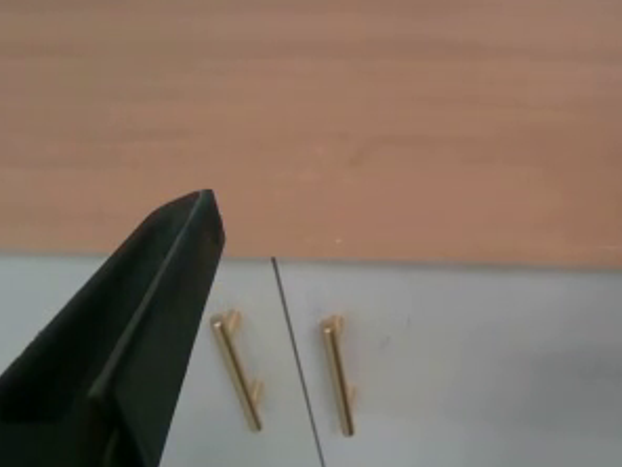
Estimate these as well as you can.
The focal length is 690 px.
Which is nearer in depth, point (488, 26) or point (236, 364)?
point (236, 364)

How far into the scene is point (293, 285), counting from the camera in centimetres? Just the number.
51.0

Depth comparison between point (349, 78) and point (274, 303): which is farther?
point (349, 78)

